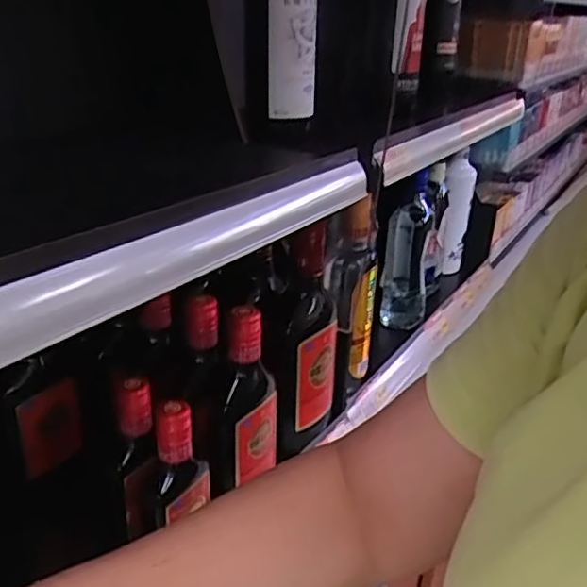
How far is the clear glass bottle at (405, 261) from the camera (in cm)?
93.2
